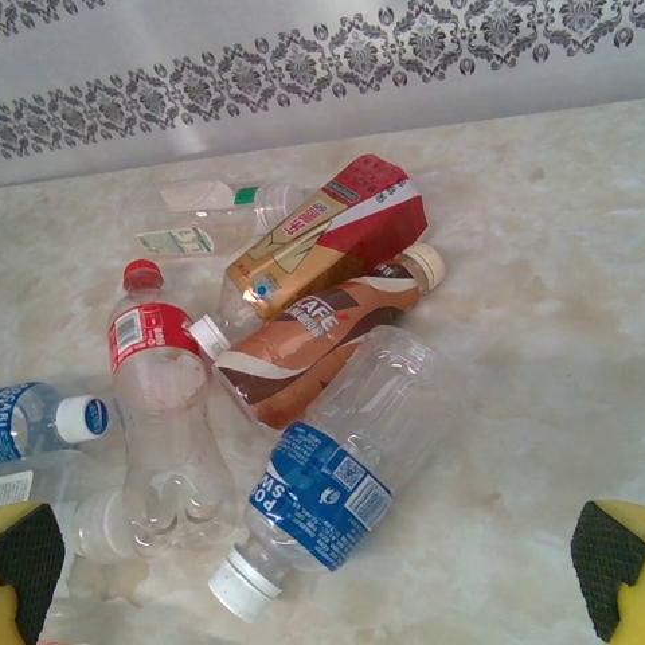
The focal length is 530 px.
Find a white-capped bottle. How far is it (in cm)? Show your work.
Position in the image: (340, 462)
Edge pixels: (234, 613), (426, 346)
Apparent size = sqrt((426 - 234)^2 + (613 - 346)^2) = 329 px
Actual size ≈ 16.4 cm
Distance from the camera = focal length * actual size / apparent size = 530 * 16.4 / 329 = 26.4 cm
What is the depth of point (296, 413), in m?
0.309
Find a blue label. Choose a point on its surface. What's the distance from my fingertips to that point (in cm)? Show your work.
Where the fingertips would meet: pixel (319, 527), depth ≈ 9.3 cm
Blue label: pixel (313, 491), depth ≈ 24.5 cm
Ahead = object depth - fingertip depth = 24.5 - 9.3 = 15.2 cm
Right of the fingertips ≈ -0.2 cm
Down from the fingertips ≈ 4.0 cm
Straight-line distance = sqrt(ahead^2 + right^2 + down^2) = sqrt(15.2^2 + (-0.2)^2 + 4.0^2) = 15.7 cm
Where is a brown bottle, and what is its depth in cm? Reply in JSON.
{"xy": [276, 370], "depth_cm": 29.9}
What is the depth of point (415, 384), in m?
0.281
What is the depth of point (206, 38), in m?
0.497
